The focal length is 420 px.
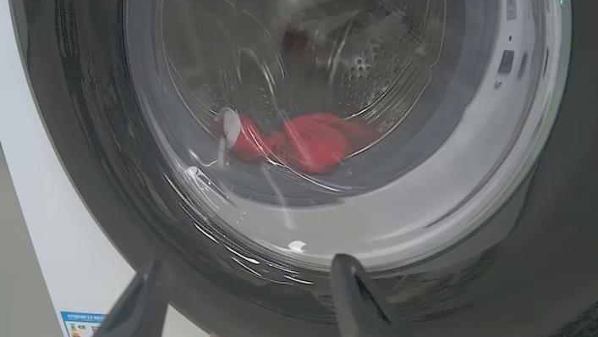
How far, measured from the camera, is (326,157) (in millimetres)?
453

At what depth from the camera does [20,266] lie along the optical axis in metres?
0.683

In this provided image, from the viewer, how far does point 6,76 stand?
13.31 inches

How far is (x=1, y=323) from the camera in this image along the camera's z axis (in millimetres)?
574

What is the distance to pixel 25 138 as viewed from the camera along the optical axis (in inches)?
14.32

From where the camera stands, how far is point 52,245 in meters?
0.417

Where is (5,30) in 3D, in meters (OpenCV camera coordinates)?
(-0.240, -0.113, 0.322)

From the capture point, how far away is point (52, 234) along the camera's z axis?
0.410 meters

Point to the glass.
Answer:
[306,143]

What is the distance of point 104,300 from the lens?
45.6 cm
